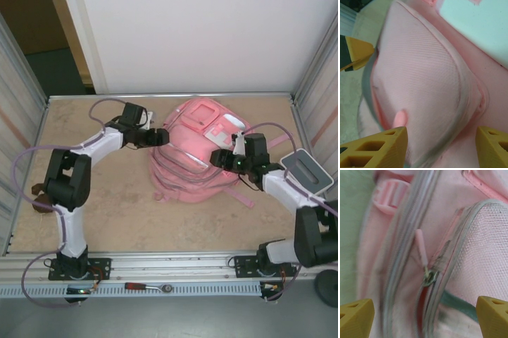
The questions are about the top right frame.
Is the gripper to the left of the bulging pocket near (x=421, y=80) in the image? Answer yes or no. no
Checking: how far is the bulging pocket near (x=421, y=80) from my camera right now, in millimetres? 119 mm
